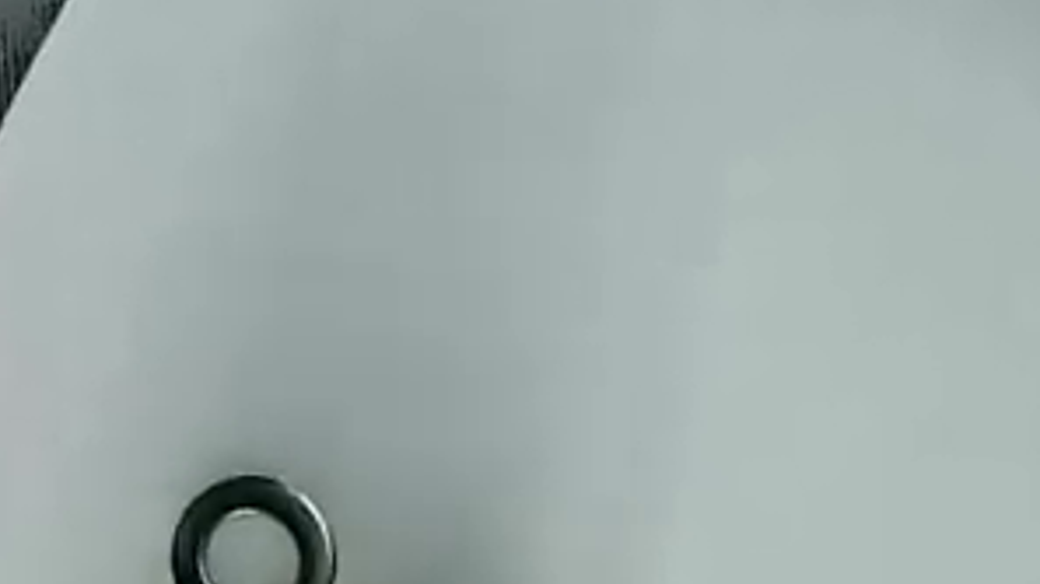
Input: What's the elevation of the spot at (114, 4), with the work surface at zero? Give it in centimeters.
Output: It's 0.0 centimetres up.
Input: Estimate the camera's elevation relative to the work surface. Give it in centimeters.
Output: It's 16.2 centimetres up.
